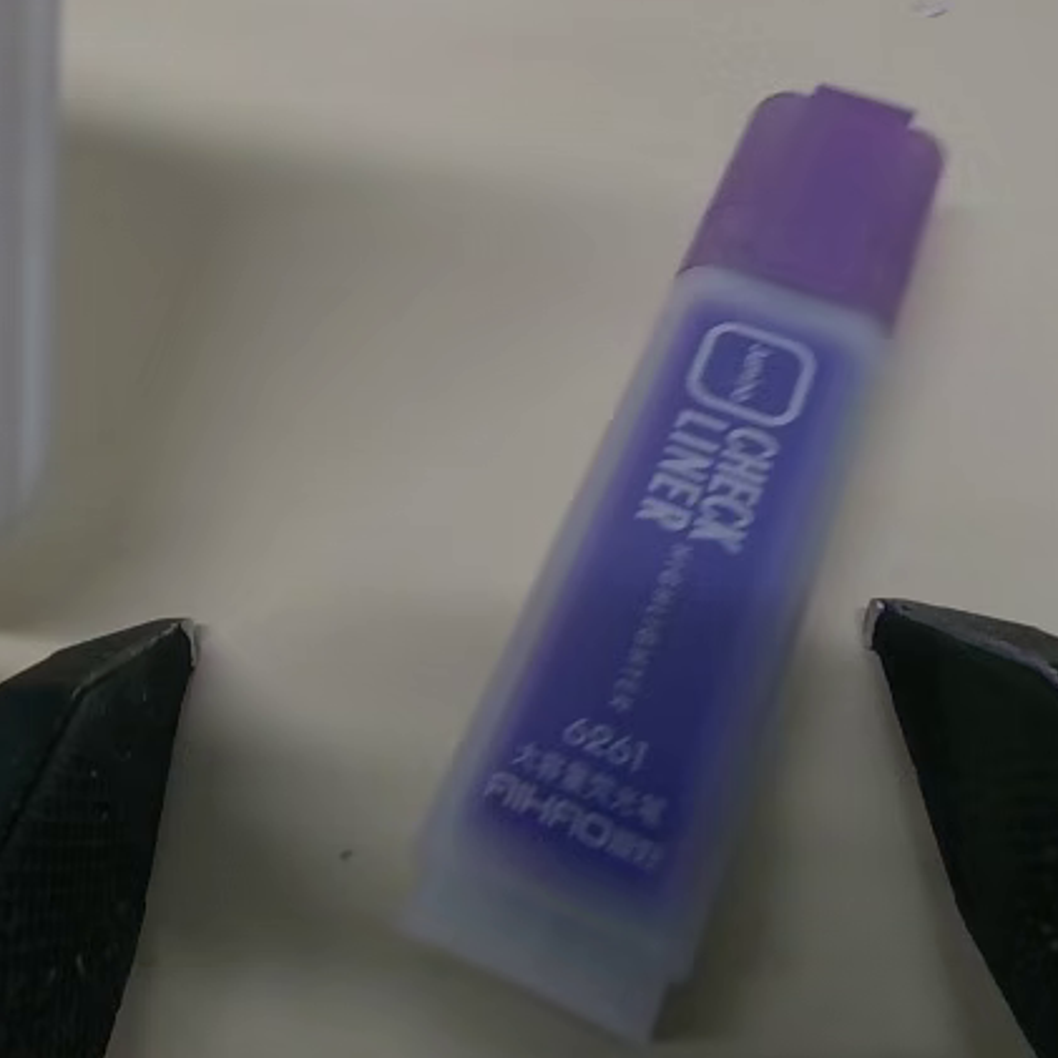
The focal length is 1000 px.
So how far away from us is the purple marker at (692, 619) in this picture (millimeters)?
Around 87 millimeters
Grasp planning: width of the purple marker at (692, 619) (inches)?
Around 0.9 inches
